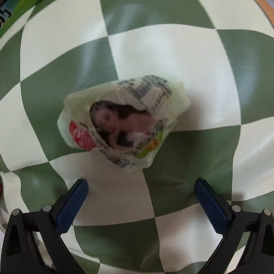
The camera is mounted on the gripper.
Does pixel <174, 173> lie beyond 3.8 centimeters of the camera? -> Yes
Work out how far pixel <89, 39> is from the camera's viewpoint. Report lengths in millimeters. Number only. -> 69
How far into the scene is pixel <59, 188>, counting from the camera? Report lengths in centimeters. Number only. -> 10.7
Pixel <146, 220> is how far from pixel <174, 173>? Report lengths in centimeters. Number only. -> 5.3
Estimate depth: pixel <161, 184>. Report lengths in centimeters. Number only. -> 9.6
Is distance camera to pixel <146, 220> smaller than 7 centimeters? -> No
